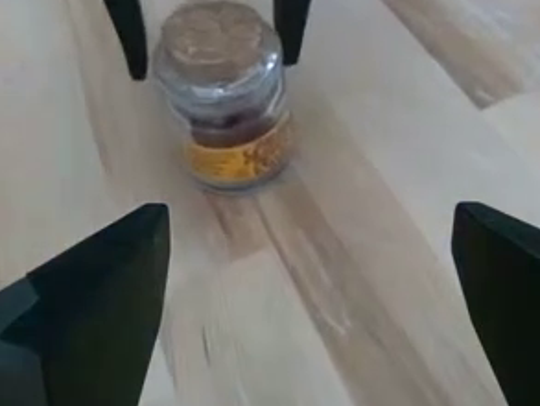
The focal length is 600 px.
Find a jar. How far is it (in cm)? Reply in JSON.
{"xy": [218, 52], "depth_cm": 17.5}
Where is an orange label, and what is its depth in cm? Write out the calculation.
Location: (244, 163)
Endpoints: (194, 169), (291, 142)
Size in the image = √((291 - 194)² + (169 - 142)²) = 101 px
Actual size ≈ 3.5 cm
Depth = focal length × actual size / size in the image = 600 × 3.5 / 101 = 20.8 cm
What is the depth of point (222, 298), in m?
0.187
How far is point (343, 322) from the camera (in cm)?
17.8
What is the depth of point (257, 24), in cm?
18.1
